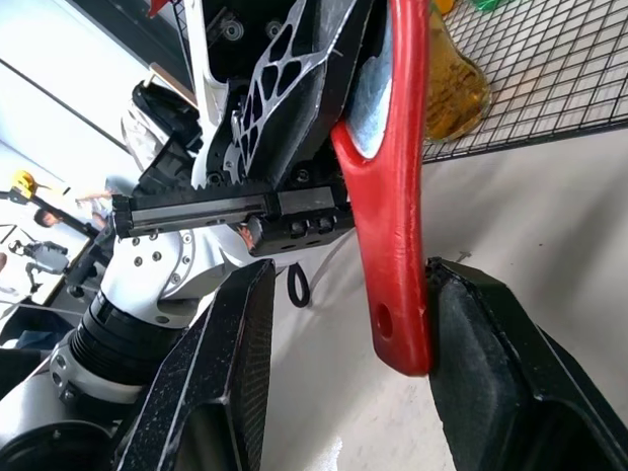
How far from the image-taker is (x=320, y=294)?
256 millimetres

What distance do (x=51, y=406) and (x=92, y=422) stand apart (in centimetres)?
2.5

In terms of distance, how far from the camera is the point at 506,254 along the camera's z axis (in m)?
0.170

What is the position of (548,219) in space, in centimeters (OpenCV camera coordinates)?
(9.7, -0.7, 16.4)

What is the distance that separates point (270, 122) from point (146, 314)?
0.168 m

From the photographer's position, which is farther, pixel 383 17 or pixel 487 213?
pixel 487 213

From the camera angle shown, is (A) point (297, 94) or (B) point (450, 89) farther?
(B) point (450, 89)

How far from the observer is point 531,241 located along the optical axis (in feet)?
0.539

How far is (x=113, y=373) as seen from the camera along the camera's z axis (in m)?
0.228

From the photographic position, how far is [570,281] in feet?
0.469

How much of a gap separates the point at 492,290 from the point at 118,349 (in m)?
0.217

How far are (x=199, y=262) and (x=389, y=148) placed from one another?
168 mm

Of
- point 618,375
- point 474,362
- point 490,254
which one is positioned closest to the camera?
point 474,362

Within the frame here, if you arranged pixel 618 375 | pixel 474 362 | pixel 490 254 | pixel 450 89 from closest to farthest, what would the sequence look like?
1. pixel 474 362
2. pixel 618 375
3. pixel 490 254
4. pixel 450 89

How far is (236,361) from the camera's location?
63mm

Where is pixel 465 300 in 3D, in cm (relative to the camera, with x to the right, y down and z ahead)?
(2.8, 1.2, 7.3)

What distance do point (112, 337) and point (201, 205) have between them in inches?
5.84

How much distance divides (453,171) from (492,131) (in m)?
0.030

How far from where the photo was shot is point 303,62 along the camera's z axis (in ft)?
0.259

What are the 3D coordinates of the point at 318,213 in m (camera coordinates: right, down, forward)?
(0.001, -0.007, 0.126)

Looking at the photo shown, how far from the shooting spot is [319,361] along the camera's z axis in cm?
21.9

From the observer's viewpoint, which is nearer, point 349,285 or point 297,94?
point 297,94

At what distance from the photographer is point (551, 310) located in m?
0.142
